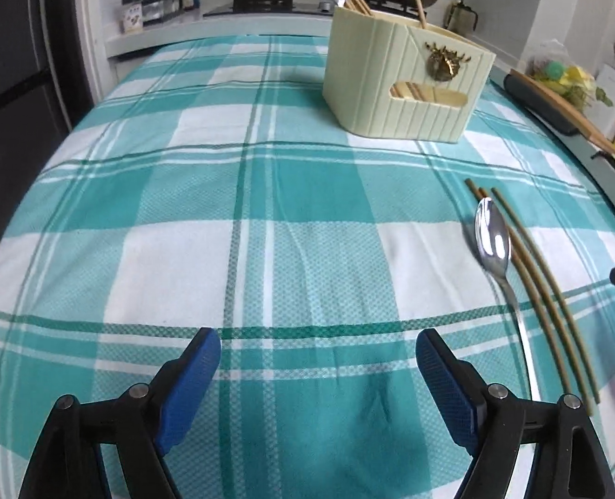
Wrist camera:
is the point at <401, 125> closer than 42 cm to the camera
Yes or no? yes
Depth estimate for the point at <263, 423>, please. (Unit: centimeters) It's roughly 11.5 cm from the lens.
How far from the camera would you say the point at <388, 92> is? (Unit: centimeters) Around 22.9 cm.
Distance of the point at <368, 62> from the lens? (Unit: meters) 0.208 m, roughly.
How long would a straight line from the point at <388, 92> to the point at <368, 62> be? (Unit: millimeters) Approximately 35 mm.
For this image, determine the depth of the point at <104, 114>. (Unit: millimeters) It's 284 mm away.
